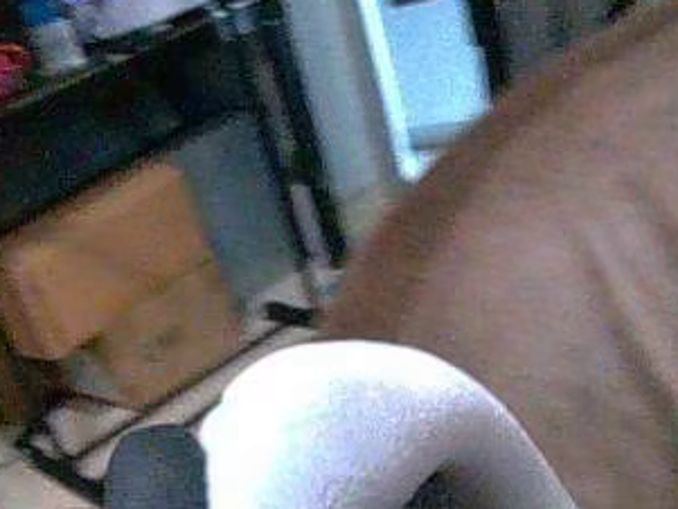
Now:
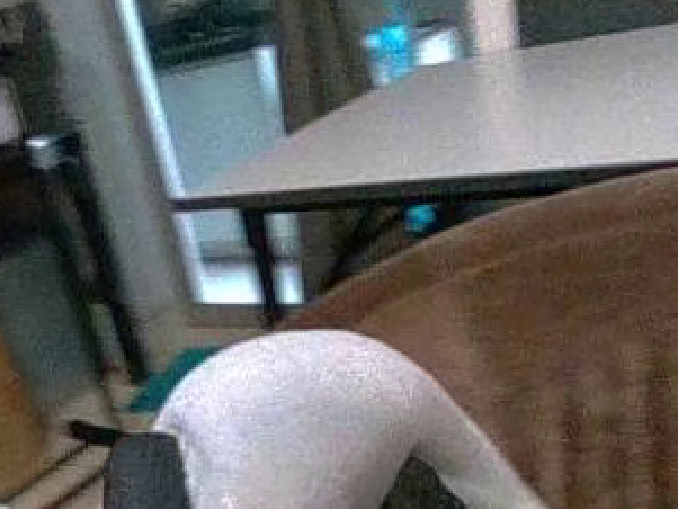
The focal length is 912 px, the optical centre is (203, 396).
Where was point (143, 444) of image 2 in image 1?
on the gripper
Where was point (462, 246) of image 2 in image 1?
out of view
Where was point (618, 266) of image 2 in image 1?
out of view
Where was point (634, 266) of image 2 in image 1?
out of view
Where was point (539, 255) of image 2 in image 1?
out of view
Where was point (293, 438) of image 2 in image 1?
moved
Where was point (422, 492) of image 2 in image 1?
on the gripper
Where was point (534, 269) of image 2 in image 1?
out of view
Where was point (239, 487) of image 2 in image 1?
moved
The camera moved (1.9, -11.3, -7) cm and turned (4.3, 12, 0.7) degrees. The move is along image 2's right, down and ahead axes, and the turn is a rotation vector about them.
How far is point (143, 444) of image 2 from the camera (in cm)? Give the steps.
Match in image 1: it moves with the camera, so can't triangulate
Depth ≈ 7.9 cm
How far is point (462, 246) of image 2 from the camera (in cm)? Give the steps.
Match in image 1: out of view, so can't triangulate
Depth ≈ 69.4 cm
